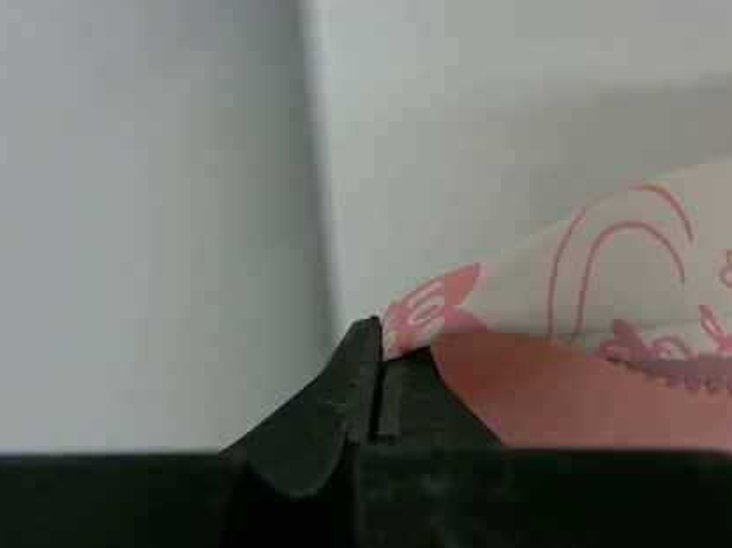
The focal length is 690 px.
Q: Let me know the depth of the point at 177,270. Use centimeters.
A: 43
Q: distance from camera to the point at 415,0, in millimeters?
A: 309
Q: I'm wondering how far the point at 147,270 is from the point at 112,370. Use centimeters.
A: 6
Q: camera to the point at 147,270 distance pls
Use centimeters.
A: 41
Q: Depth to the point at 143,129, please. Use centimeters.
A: 40
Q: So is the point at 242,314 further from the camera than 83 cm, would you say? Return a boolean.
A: false
